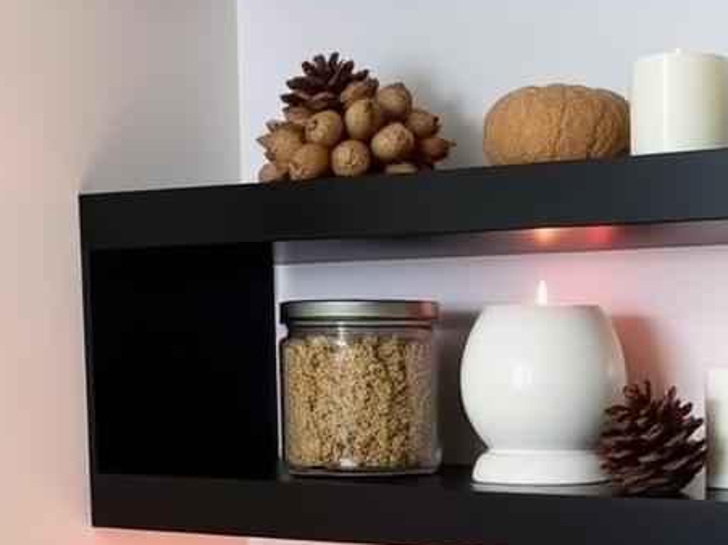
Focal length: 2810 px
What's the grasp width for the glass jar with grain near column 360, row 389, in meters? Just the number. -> 0.086
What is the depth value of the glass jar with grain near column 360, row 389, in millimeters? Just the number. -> 1552
